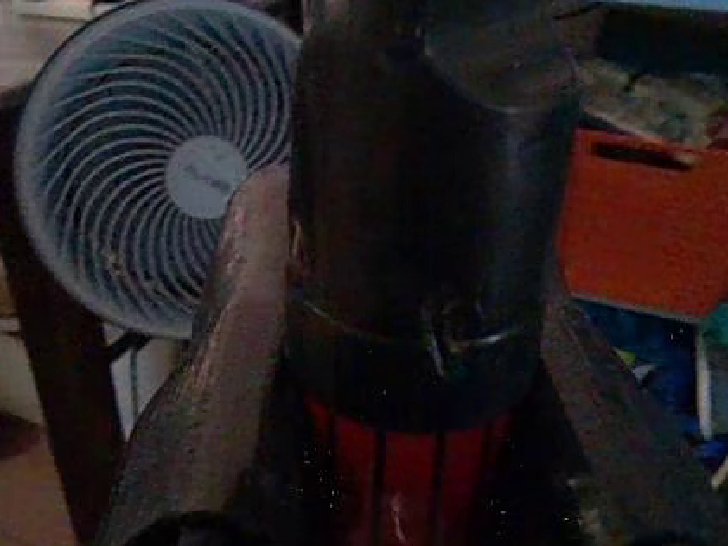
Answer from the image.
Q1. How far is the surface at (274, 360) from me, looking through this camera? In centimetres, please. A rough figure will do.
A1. 6 cm.

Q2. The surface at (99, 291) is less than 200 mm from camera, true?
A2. No.

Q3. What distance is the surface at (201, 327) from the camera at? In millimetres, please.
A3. 70 mm.

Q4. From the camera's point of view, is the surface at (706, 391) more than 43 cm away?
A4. Yes.

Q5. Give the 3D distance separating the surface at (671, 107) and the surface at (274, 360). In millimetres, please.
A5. 871 mm.

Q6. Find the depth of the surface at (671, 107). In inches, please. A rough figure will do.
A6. 33 in.

